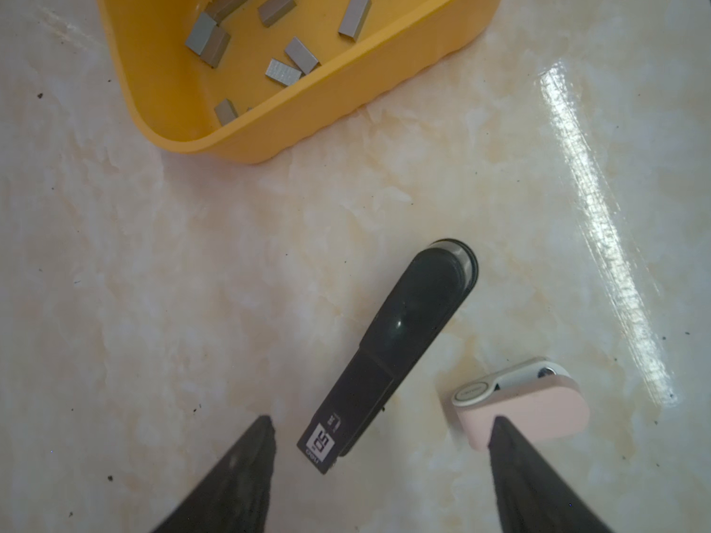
Query: Identify whether the pink stapler near (527, 412) is left or right of the gripper in the image. Use a full sentence. If something is missing from the image, reply "n/a".
Result: In this image, the pink stapler near (527, 412) sits on the gripper's right.
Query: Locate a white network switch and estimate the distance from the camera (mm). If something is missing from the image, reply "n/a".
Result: n/a
Query: In gripper-forward terms, how far away is the black stapler from the tips? Use a full sentence. If something is missing from the image, reply "n/a".
Result: Along the tool axis, the black stapler sits beyond the tool tip by 64 mm.
